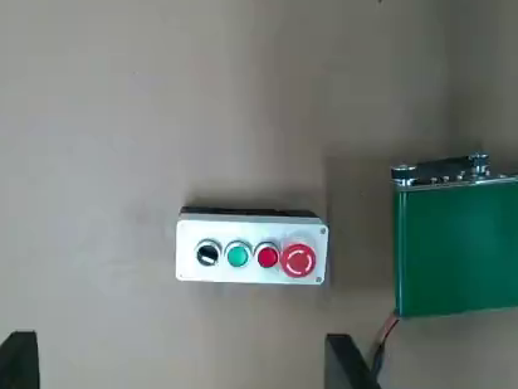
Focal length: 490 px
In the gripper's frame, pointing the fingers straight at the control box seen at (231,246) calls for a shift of 1 inch right and 3 inches down.
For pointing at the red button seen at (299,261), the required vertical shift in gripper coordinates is down.
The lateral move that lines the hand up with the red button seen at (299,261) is 4 inches right.
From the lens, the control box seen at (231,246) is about 21 inches away.
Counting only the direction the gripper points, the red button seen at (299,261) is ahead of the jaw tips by 15 inches.
